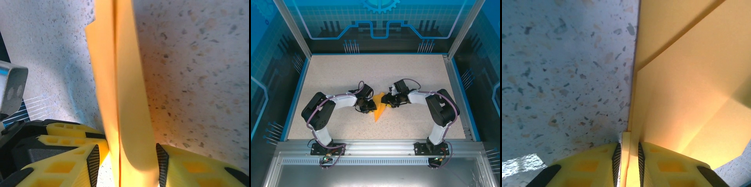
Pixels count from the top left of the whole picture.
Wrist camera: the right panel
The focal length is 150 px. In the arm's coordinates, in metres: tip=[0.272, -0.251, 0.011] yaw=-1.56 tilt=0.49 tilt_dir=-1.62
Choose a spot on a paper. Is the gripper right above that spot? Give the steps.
Paper: at (688, 97)
Going straight down, the gripper lands at: (627, 147)
Gap right in the picture: about 0.041 m
Gap up in the picture: about 0.027 m
Picture right, in the arm's axes = (cos(yaw), sin(yaw)) = (cos(-1.56), sin(-1.56)) = (0.011, -1.000)
Picture up, in the arm's axes = (-sin(yaw), cos(yaw)) = (1.000, 0.011)
Move = gap right * picture right + gap up * picture up = 0.041 * (0.011, -1.000) + 0.027 * (1.000, 0.011) = (0.027, -0.041) m
Target = tip + move = (0.272, -0.251) + (0.027, -0.041) = (0.299, -0.292) m
Distance to move = sqrt(0.027^2 + (-0.041)^2) = 0.049 m
Lined up (within 0.02 m)? 0.049 >= 0.02, so no
